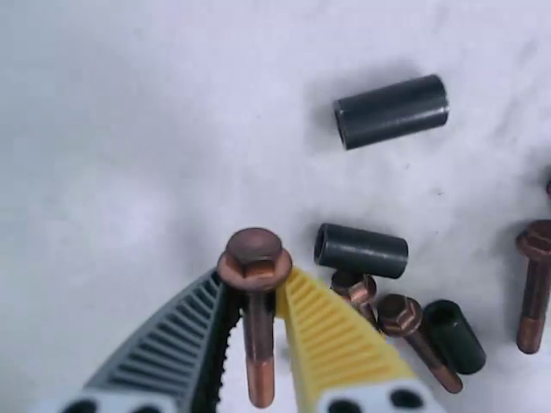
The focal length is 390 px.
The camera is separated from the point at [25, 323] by 7 inches.
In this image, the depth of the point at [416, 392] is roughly 3 inches.
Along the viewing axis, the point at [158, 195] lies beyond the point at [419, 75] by 1 inch.
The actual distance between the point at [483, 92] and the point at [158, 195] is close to 5 inches.
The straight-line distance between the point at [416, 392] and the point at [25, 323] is 7 inches.
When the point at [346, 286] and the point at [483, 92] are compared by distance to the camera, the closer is the point at [483, 92].
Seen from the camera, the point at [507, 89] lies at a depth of 5 inches.
